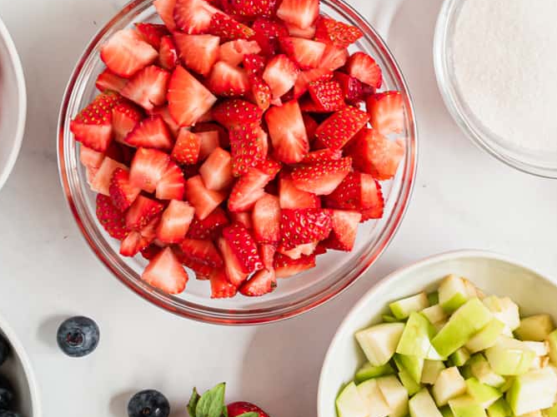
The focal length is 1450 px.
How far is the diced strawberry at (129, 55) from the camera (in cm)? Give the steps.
Edges: (109, 71), (144, 38)
True span ≈ 1.8 cm
Span in pixels = √((144 - 109)² + (71 - 38)²) = 48 px
Distance from the camera = focal length × true span / span in pixels = 1450 × 1.8 / 48 = 54.4 cm
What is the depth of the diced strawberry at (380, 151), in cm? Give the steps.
Edges: (350, 145), (398, 168)
True span ≈ 2.1 cm
Span in pixels = √((398 - 350)² + (168 - 145)²) = 53 px
Distance from the camera = focal length × true span / span in pixels = 1450 × 2.1 / 53 = 57.5 cm
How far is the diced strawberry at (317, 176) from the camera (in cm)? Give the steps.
Edges: (290, 179), (352, 168)
True span ≈ 2.4 cm
Span in pixels = √((352 - 290)² + (179 - 168)²) = 63 px
Distance from the camera = focal length × true span / span in pixels = 1450 × 2.4 / 63 = 55.2 cm
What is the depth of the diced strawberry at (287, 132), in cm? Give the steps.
Edges: (281, 104), (294, 163)
True span ≈ 2.3 cm
Span in pixels = √((294 - 281)² + (163 - 104)²) = 60 px
Distance from the camera = focal length × true span / span in pixels = 1450 × 2.3 / 60 = 55.6 cm
